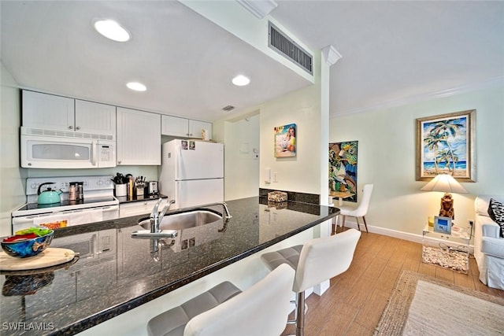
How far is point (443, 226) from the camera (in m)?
2.420
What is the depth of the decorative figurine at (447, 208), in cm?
263.9
